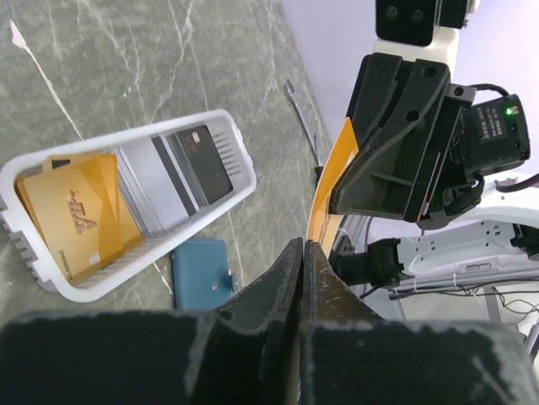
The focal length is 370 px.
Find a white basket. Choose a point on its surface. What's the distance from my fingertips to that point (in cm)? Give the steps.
Where the fingertips would meet: at (305, 247), depth ≈ 14.9 cm
White basket: at (8, 207), depth ≈ 21.8 cm
Forward = object depth − fingertip depth = 21.8 − 14.9 = 6.9 cm
Right of the fingertips ≈ -18.4 cm
Down from the fingertips ≈ -1.6 cm
Straight-line distance = √(forward² + right² + down²) = √(6.9² + (-18.4)² + (-1.6)²) = 19.7 cm
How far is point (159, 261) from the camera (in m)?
0.358
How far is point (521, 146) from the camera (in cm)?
28.3
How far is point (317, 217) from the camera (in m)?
0.171
